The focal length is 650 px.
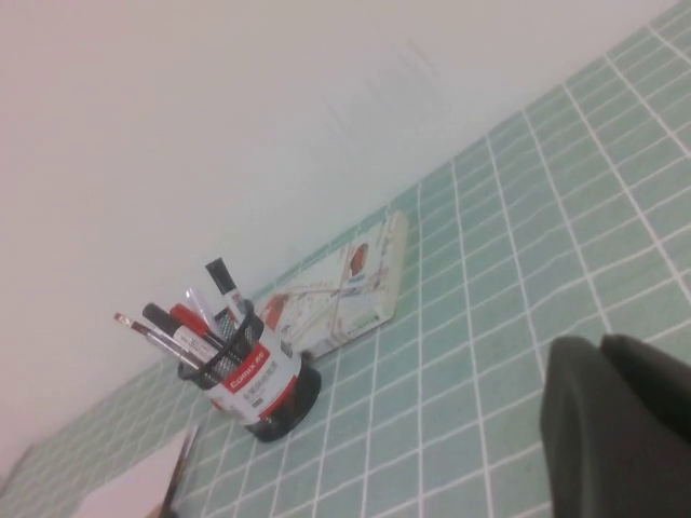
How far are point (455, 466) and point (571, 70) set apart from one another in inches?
19.10

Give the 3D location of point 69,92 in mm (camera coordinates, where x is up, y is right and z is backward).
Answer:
(211, -323, -795)

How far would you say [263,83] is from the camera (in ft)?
2.496

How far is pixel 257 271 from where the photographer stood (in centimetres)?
91.8

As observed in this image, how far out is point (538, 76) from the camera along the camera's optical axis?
719 mm

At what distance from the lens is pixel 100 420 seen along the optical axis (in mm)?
1035

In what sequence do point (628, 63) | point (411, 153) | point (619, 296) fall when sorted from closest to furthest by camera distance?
1. point (619, 296)
2. point (628, 63)
3. point (411, 153)

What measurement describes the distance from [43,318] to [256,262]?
0.363 meters

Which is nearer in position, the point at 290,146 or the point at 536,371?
the point at 536,371

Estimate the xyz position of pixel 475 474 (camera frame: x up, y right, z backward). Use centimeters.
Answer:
(-12.4, 8.2, -39.0)

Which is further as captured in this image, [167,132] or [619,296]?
[167,132]

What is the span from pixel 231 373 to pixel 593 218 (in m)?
0.312

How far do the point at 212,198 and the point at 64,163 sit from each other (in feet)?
0.637

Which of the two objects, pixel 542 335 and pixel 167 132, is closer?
pixel 542 335

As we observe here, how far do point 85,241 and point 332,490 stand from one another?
1.954 ft

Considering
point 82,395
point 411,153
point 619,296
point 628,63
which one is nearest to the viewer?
point 619,296

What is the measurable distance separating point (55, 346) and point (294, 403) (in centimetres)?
63.0

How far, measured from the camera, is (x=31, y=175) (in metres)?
0.867

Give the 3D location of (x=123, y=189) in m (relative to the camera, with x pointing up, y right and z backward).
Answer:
(0.101, -0.280, -0.862)

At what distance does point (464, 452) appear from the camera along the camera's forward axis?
1.342 ft

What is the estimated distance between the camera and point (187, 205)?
2.849ft

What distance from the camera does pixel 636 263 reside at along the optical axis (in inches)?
16.61

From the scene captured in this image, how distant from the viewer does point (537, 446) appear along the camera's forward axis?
37.1 cm
